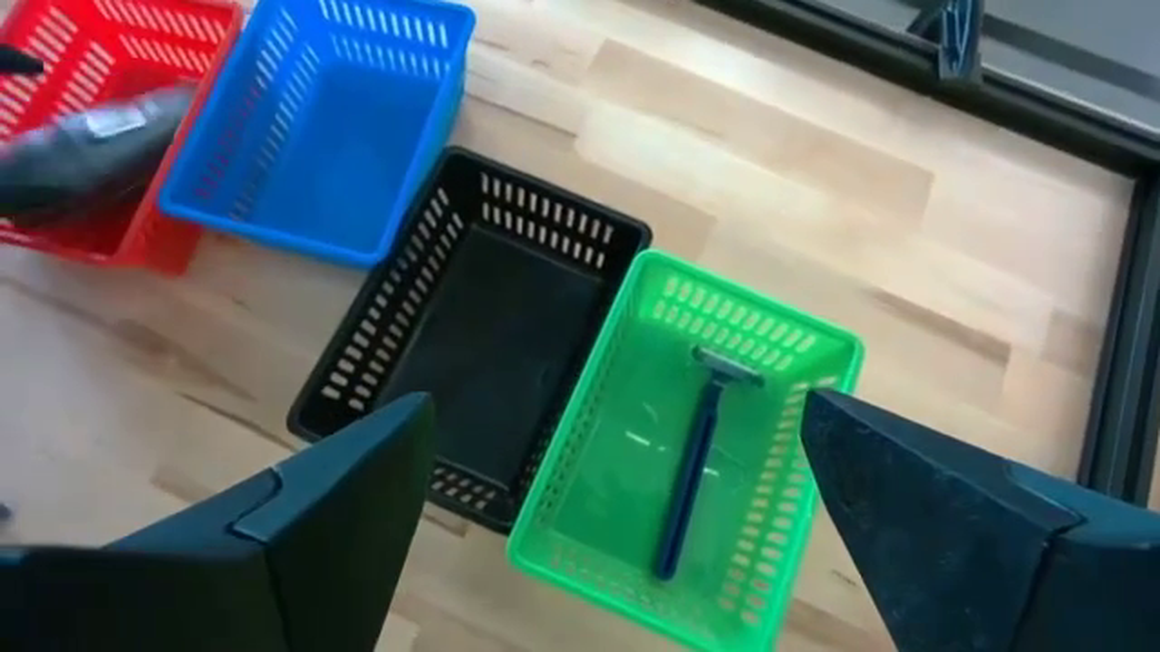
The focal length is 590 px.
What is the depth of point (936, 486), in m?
0.07
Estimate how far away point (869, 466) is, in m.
0.09
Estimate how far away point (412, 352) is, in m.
0.32
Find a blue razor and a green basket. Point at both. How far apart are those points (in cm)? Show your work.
Blue razor: at (698, 451), depth ~ 30.6 cm
Green basket: at (796, 363), depth ~ 30.2 cm
Gap in the image plane ~ 6.7 cm
Depth gap = 30.6 - 30.2 = 0.4 cm
Total distance = sqrt(gap in the image plane**2 + depth gap**2) = sqrt(6.7**2 + 0.4**2) = 6.7 cm
